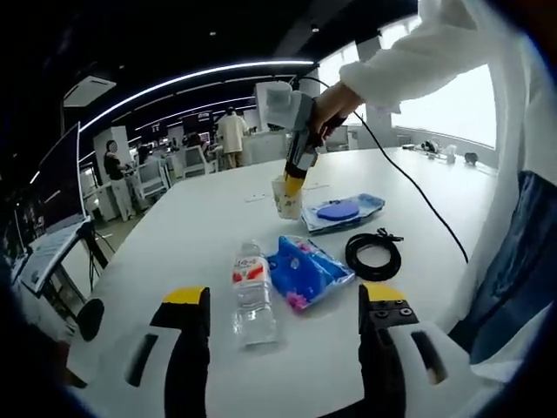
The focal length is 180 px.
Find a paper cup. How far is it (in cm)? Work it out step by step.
Position in the image: (289, 205)
Edge pixels: (274, 197), (301, 197)
Size in pixels = 301 - 274 = 27 px
True size ~ 5.4 cm
Distance = focal length * true size / size in pixels = 180 * 5.4 / 27 = 36.0 cm
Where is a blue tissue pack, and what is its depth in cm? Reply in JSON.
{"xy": [306, 273], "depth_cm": 26.0}
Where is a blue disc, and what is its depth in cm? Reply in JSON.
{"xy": [341, 211], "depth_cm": 42.6}
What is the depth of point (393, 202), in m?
0.461
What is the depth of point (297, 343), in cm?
17.6
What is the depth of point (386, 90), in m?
0.196
